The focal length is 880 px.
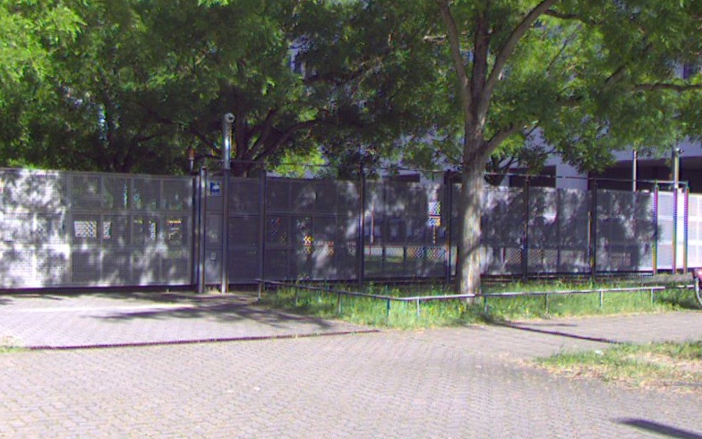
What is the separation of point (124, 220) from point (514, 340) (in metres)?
8.30

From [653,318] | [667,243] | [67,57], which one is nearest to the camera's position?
[653,318]

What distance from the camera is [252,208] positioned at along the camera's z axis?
17681 mm

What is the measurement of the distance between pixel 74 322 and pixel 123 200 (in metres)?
5.68

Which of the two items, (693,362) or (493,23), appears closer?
(693,362)

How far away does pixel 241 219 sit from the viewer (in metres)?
17.6

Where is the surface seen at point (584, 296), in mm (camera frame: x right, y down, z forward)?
(3792, 1221, 14981)

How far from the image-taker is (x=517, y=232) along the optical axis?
2213 centimetres

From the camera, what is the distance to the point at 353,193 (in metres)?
19.2

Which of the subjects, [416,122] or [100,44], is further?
[416,122]

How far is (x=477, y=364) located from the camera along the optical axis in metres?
9.25

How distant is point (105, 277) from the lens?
15960 mm

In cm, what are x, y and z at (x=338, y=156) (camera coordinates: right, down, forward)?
(-43, -174, 2520)

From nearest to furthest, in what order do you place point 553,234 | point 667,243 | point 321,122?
point 321,122
point 553,234
point 667,243

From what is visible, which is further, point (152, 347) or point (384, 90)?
point (384, 90)

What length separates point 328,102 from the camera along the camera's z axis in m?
21.2

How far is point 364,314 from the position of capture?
501 inches

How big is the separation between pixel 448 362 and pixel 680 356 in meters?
2.66

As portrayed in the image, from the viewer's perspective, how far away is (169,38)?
18911 millimetres

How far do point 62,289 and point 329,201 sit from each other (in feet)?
20.2

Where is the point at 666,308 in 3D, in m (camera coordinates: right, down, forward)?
(5.05, 1.38, 14.84)

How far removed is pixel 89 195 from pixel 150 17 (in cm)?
334

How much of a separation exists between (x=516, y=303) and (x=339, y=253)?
5.87m
